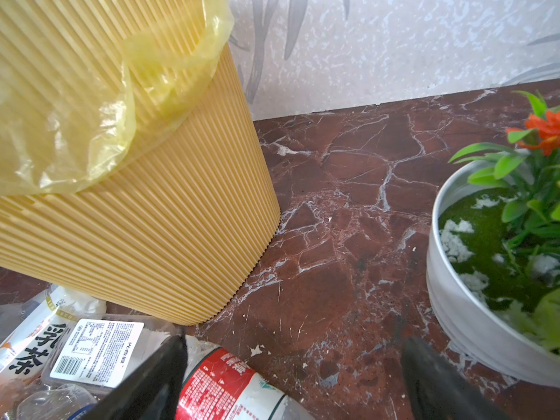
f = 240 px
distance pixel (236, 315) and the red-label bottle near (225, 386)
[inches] 3.8 in
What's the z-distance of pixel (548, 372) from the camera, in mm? 102 mm
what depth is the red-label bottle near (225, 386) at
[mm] 172 mm
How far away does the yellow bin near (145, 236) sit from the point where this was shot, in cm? 17.0 cm
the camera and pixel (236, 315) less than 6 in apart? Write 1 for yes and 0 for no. 0
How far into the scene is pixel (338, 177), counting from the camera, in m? 0.344 m
